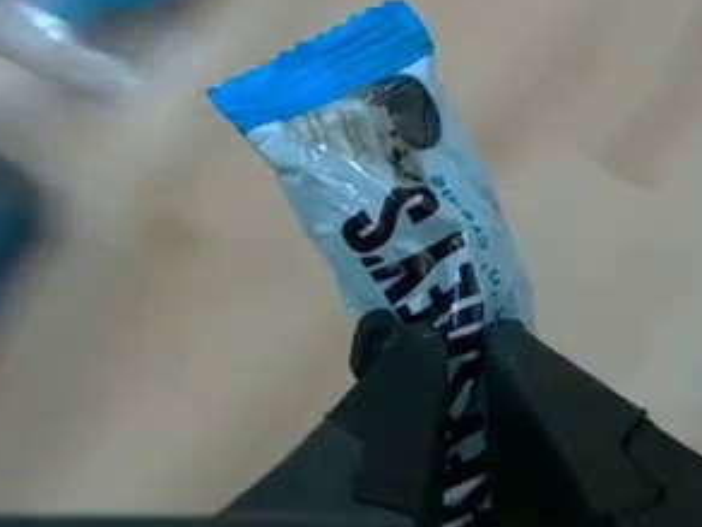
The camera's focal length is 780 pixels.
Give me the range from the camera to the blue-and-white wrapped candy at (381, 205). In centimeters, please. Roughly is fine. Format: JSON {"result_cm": 11}
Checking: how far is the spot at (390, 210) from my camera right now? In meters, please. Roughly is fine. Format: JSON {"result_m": 0.11}
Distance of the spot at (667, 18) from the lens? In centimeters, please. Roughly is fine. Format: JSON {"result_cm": 29}
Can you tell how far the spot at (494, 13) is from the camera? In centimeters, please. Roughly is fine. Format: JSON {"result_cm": 31}
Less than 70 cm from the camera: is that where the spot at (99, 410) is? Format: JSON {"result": true}
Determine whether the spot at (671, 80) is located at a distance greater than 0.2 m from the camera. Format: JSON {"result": true}
